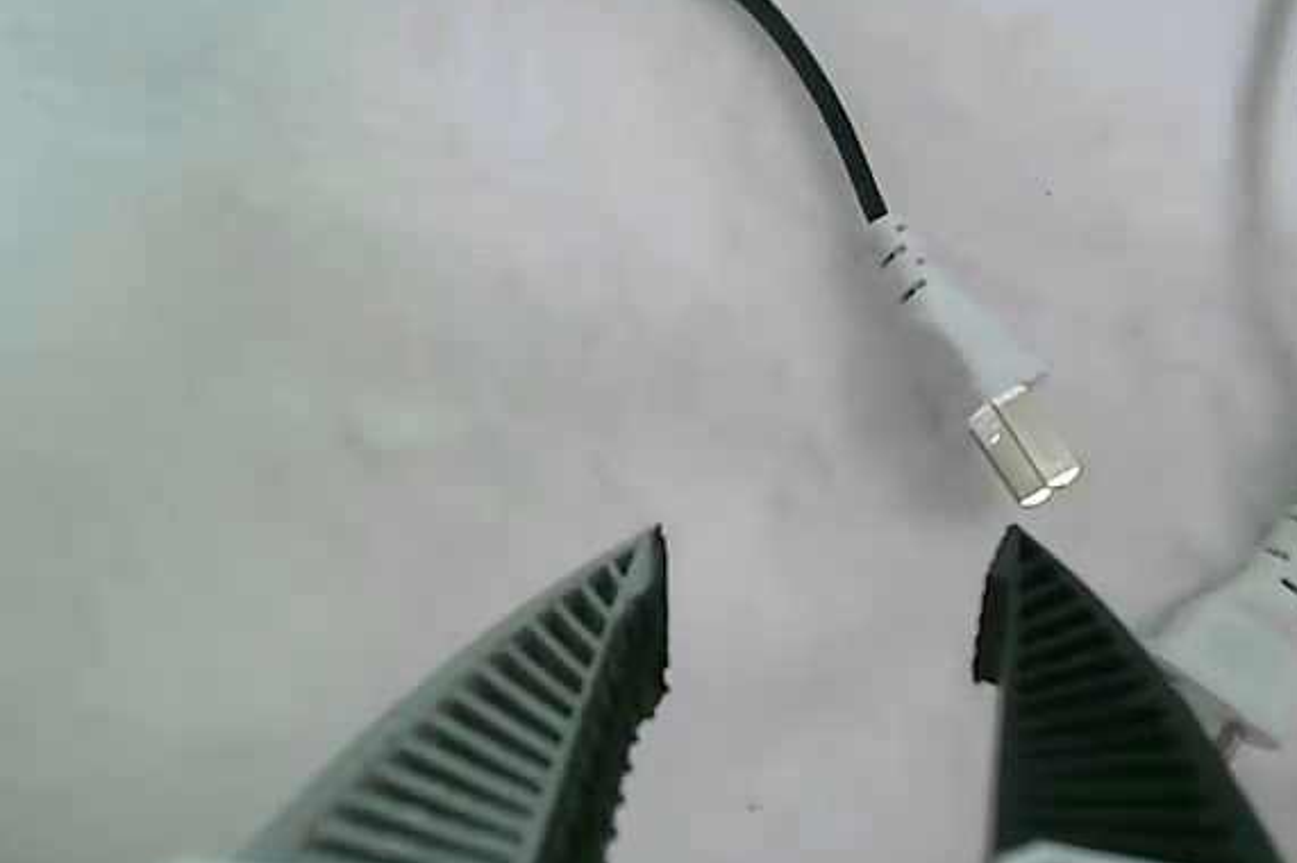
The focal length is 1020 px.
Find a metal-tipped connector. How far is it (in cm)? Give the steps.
Location: (1016, 439)
Opposite edges: (994, 401), (1053, 492)
Size in pixels = √((1053 - 994)² + (492 - 401)²) = 108 px
Actual size ≈ 1.7 cm
Distance from the camera = focal length × actual size / size in pixels = 1020 × 1.7 / 108 = 16.1 cm
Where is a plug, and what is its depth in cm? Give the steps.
Location: (977, 366)
Opposite edges: (870, 247), (1071, 482)
Size in pixels = √((1071 - 870)² + (482 - 247)²) = 309 px
Actual size ≈ 5.1 cm
Distance from the camera = focal length × actual size / size in pixels = 1020 × 5.1 / 309 = 16.8 cm
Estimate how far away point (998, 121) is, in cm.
18.4
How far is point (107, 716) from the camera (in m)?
0.178
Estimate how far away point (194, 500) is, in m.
0.182
